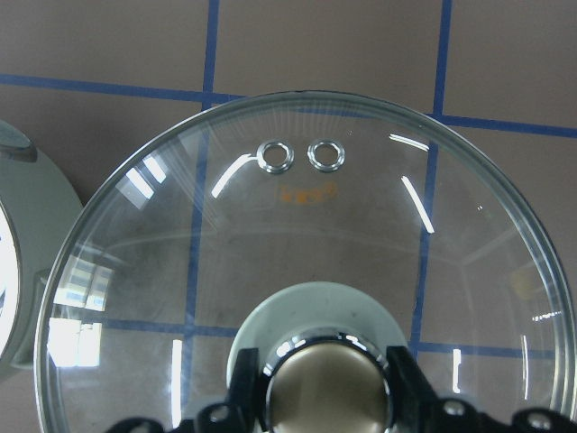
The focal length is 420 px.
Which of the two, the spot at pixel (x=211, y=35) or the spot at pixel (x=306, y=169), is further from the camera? spot at pixel (x=211, y=35)
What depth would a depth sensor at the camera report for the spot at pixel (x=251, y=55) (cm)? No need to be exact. 42
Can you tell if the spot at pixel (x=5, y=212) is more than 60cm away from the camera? No
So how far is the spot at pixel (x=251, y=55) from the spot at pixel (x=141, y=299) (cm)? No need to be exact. 29
